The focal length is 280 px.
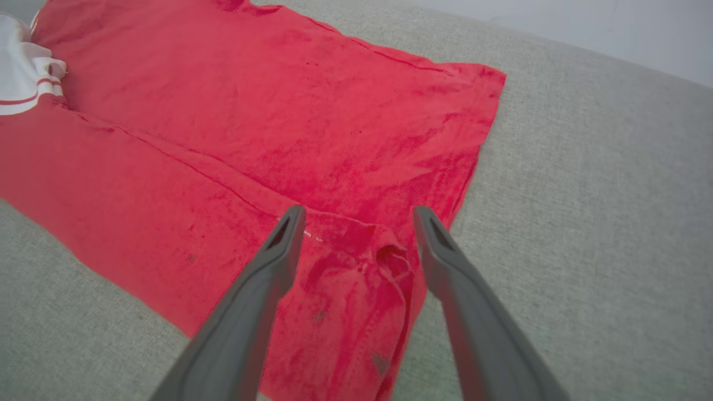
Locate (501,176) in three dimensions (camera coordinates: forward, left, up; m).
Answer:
(0.169, -0.092, 0.013)

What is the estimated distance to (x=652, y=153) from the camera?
0.597ft

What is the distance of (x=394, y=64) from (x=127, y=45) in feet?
0.788

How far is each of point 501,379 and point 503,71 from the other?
237 millimetres

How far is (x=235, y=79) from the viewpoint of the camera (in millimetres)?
210

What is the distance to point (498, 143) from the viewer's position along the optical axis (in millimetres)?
182

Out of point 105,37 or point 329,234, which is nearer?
point 329,234

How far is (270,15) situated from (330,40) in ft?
0.231

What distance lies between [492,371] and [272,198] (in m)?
0.131

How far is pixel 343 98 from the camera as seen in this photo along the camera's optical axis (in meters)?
0.199

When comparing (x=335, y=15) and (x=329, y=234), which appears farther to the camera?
(x=335, y=15)

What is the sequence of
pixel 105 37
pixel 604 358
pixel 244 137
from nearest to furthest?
pixel 604 358 → pixel 244 137 → pixel 105 37

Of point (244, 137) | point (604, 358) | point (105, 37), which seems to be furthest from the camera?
point (105, 37)

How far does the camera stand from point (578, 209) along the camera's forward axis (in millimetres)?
160

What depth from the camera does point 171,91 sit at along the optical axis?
0.672ft

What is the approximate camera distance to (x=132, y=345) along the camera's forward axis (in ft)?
0.435

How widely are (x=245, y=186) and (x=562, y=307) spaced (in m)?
0.184

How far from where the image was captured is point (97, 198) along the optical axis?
0.161 meters

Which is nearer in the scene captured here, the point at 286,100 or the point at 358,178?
the point at 358,178

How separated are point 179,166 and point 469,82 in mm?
213

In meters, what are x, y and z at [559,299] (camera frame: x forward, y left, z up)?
(0.138, -0.106, -0.053)

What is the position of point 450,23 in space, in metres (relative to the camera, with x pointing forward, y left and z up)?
(0.265, -0.095, 0.173)

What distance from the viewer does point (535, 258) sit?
5.77 inches
